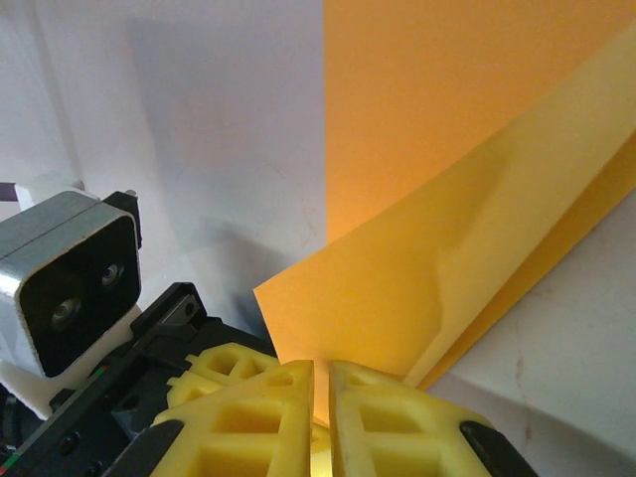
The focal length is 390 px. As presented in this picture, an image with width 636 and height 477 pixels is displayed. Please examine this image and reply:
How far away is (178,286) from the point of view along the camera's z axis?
0.609 ft

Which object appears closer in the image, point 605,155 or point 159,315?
point 605,155

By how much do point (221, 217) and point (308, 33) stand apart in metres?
0.109

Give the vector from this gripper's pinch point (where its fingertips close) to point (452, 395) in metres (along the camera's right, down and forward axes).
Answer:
(0.034, 0.007, 0.008)

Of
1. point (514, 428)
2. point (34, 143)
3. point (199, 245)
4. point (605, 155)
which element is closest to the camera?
point (605, 155)

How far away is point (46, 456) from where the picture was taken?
114mm

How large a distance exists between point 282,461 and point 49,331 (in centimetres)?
8.7

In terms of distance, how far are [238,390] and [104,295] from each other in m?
0.073

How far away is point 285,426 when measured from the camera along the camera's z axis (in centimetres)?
6.3

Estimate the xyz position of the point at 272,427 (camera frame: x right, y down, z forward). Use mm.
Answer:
(-8, 34, 71)

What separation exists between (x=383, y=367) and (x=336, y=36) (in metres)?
0.084

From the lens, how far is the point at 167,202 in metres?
0.267

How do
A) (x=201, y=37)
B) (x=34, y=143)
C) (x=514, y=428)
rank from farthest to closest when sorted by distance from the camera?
(x=34, y=143)
(x=201, y=37)
(x=514, y=428)

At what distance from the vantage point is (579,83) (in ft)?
0.201

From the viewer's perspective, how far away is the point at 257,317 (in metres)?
0.192

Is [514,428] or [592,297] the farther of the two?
[514,428]

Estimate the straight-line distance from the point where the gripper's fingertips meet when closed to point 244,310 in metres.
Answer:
0.116

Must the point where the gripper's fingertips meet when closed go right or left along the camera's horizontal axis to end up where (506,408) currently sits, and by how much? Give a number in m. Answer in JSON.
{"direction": "right", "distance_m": 0.043}

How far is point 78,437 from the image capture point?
0.123 metres

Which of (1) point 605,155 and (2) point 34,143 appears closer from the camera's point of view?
(1) point 605,155

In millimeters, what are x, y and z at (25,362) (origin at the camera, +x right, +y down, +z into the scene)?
(-81, 35, 108)

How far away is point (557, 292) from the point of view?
0.073 metres

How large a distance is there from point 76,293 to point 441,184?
104mm

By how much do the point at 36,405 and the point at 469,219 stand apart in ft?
0.495

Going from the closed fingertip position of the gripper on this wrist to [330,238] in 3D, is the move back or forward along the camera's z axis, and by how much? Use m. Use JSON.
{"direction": "forward", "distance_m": 0.032}

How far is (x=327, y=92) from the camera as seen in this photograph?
4.32 inches

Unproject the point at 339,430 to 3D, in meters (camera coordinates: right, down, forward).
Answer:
(0.004, 0.031, 0.063)
